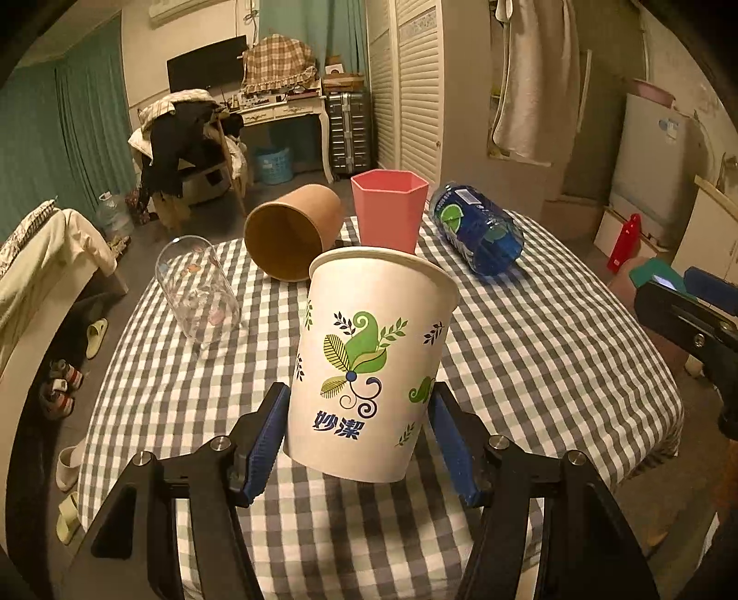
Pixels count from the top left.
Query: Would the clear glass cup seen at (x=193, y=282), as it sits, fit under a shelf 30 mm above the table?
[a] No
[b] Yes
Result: [a]
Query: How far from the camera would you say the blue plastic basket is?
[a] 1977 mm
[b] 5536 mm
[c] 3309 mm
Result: [a]
